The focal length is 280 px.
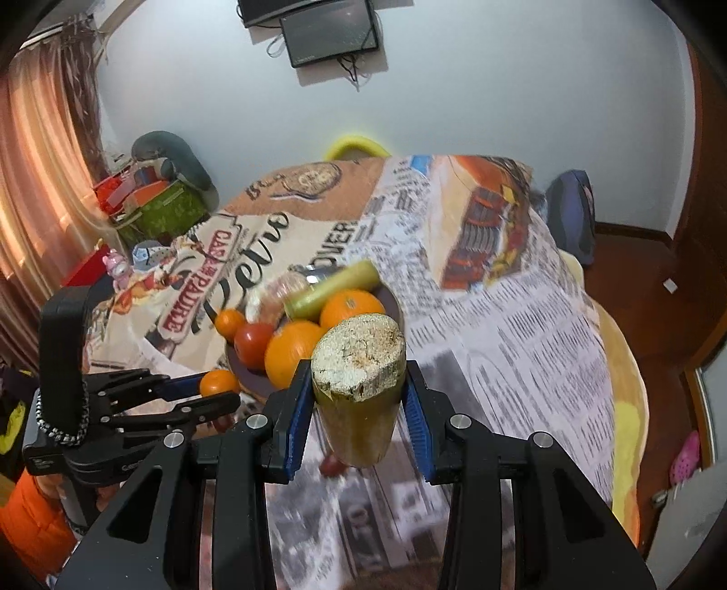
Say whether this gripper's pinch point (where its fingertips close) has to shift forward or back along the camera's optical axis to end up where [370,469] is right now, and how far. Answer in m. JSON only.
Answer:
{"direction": "forward", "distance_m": 0.065}

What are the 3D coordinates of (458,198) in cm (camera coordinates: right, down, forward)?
(16.3, -16.3, 40.4)

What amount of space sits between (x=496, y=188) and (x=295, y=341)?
44.0 centimetres

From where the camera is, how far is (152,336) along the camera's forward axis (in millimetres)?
327

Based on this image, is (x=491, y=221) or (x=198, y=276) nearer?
(x=491, y=221)

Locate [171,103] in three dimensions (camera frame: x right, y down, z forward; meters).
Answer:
(-1.072, -1.153, 1.069)

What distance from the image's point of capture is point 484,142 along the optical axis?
3.449 ft

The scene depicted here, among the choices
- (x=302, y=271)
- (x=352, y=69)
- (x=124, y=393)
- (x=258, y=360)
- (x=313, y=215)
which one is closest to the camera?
(x=124, y=393)

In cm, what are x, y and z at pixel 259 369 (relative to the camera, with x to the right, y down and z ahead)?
(-9.4, 6.7, 26.1)

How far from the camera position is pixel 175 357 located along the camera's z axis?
321 millimetres

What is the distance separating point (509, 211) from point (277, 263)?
388 mm

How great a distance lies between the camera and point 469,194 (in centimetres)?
41.1

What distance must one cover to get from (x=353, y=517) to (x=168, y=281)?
1.494 ft

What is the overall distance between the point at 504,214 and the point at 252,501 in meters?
0.472

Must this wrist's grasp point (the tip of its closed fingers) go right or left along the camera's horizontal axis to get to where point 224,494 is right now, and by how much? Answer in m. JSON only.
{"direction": "left", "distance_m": 0.031}

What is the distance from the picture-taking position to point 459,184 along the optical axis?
43.3 centimetres

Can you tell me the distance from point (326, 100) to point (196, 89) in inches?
30.25

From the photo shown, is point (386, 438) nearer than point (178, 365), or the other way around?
point (386, 438)

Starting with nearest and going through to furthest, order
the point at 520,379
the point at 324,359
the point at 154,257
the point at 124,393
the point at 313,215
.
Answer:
1. the point at 324,359
2. the point at 124,393
3. the point at 520,379
4. the point at 313,215
5. the point at 154,257

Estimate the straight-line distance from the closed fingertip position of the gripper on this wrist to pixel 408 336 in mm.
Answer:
158

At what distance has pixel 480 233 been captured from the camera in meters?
0.371

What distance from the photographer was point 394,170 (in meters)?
0.544

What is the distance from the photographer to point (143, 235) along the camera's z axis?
1.221 metres

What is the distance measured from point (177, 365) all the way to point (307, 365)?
293 mm

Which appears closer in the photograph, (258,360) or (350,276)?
(258,360)

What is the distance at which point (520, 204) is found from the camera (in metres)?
0.424

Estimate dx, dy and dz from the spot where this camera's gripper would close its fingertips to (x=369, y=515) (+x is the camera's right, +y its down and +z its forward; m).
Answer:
(0.010, 0.124, 0.036)
